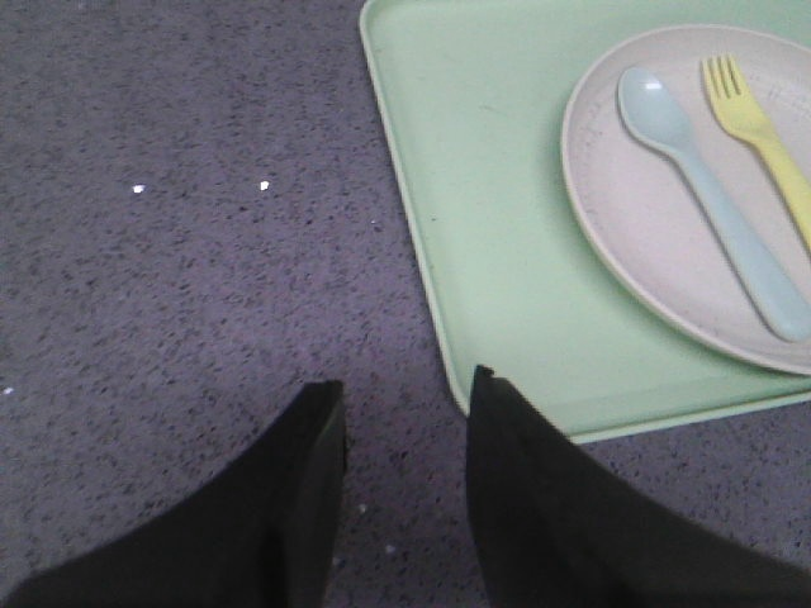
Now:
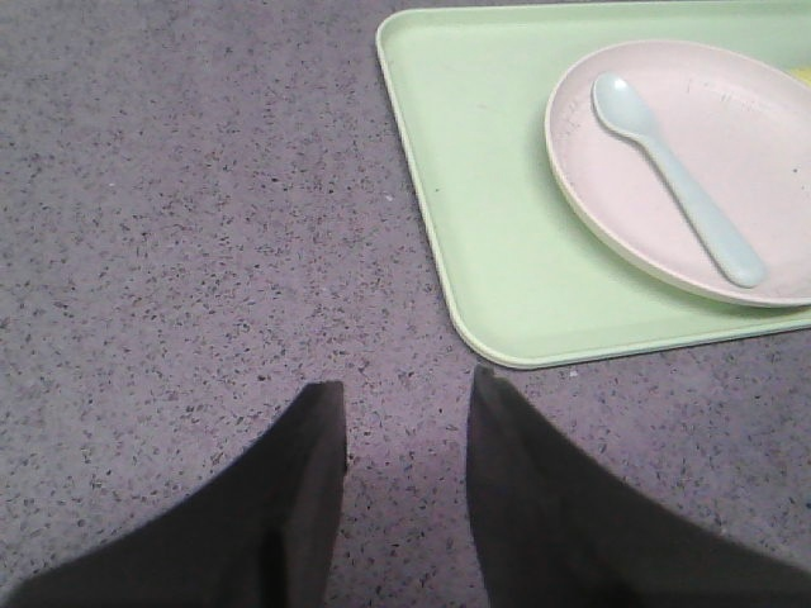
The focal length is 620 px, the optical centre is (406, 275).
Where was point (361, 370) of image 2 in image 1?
hidden
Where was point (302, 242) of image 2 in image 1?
[272, 291]
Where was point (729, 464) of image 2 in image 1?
hidden
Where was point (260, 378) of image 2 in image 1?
hidden
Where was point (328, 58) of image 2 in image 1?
[305, 46]
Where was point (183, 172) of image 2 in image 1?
[129, 202]
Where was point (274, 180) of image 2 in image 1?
[239, 209]
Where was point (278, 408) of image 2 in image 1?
hidden
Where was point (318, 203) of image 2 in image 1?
[295, 238]
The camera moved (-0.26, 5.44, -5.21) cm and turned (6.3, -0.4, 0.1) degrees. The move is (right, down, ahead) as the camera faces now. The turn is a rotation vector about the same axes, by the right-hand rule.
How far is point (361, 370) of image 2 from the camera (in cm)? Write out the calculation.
Match in image 1: hidden, so can't triangulate
Depth by eye ≈ 28.5 cm
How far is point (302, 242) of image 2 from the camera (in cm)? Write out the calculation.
Match in image 1: (272, 291)
Lens distortion: small
Without the rotation = (272, 291) rotated by (-6.3, 0.4, -0.1) degrees = (275, 360)
Parallax in y = 360 − 242 = 118 px
Pixels from centre = 360 − 275 = 85 px
Depth = (focal length × move down − pixels from centre × move ahead) ÷ parallax = (620 × 5.44 − 85 × (-5.21)) ÷ 118 = (3372.8 − (-442.85)) ÷ 118 = 3815.65 ÷ 118 = 32.3 cm
